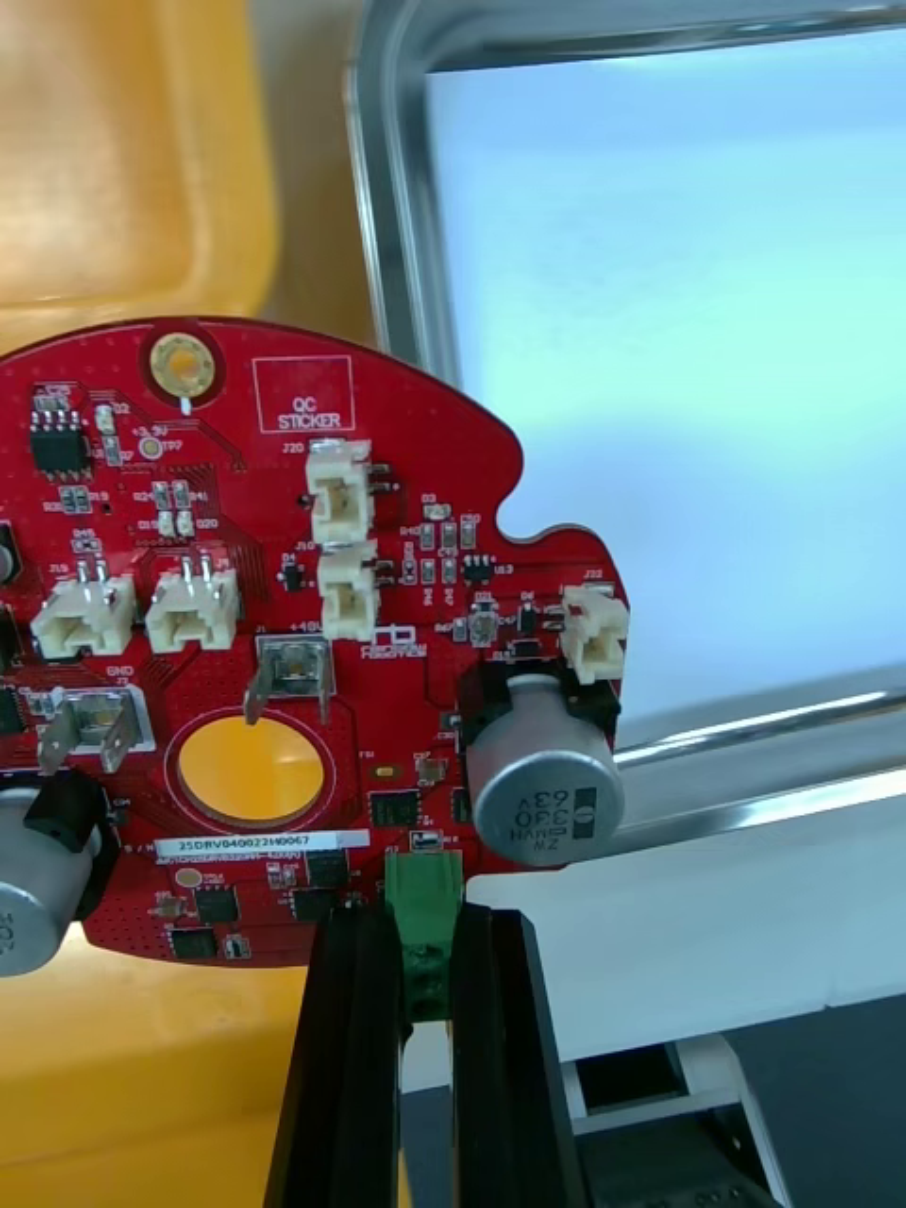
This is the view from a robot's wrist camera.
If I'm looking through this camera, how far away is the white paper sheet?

I'd say 22.0cm.

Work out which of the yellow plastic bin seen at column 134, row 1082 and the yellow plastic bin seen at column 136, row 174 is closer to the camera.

The yellow plastic bin seen at column 136, row 174 is closest.

